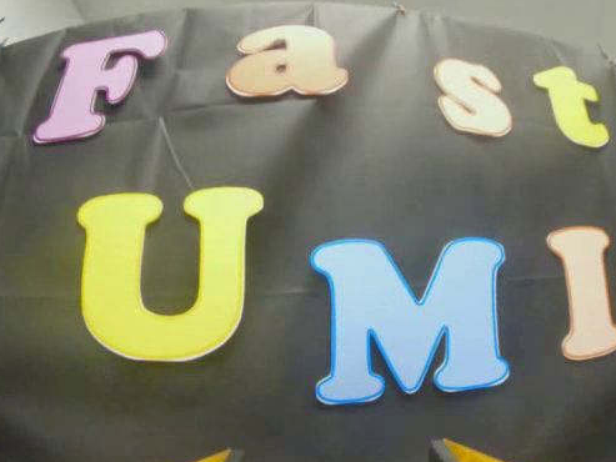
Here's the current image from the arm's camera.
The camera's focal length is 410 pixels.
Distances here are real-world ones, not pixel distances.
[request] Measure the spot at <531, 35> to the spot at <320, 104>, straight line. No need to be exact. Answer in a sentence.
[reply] The vector from the spot at <531, 35> to the spot at <320, 104> has a length of 33 in.
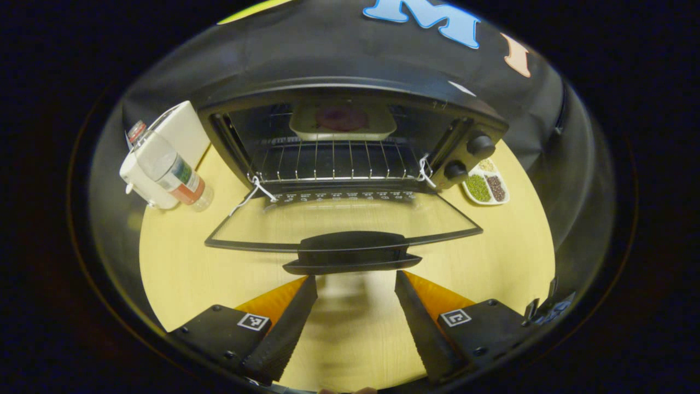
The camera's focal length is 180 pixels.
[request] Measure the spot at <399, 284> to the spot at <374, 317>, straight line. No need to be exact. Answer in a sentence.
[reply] The vector from the spot at <399, 284> to the spot at <374, 317> has a length of 4 in.
